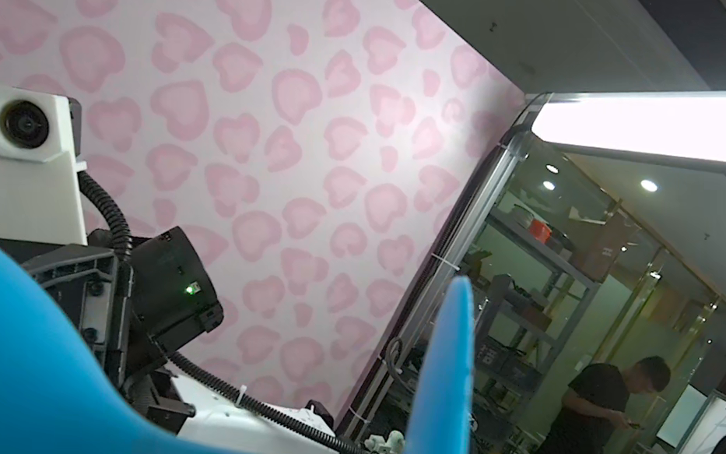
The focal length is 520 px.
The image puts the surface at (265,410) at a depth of 44.0cm.
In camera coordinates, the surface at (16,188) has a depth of 27.6cm.
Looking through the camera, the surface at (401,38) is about 80.2cm away.
